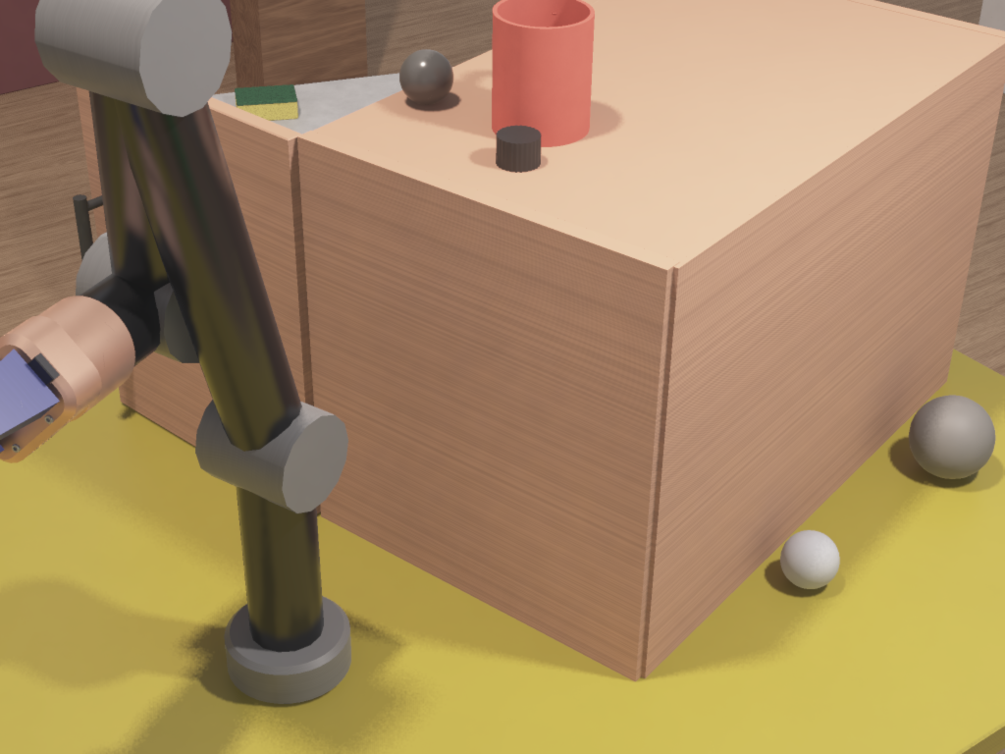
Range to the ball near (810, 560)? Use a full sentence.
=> The camera is separated from the ball near (810, 560) by 1.192 metres.
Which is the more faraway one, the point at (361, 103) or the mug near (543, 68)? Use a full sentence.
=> Between the point at (361, 103) and the mug near (543, 68), the more distant from the lens is the point at (361, 103).
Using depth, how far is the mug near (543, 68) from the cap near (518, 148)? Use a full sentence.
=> The mug near (543, 68) and the cap near (518, 148) are 0.060 metres apart.
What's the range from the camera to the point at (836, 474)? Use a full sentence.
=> In this image, the depth of the point at (836, 474) is roughly 1.315 metres.
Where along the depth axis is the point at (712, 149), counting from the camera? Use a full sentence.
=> The camera sees the point at (712, 149) at a depth of 1.100 metres.
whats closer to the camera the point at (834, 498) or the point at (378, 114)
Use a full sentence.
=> Between the point at (834, 498) and the point at (378, 114), the one that comes first in depth is the point at (378, 114).
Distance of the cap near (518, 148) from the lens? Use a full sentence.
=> From the lens, the cap near (518, 148) is about 1.055 metres away.
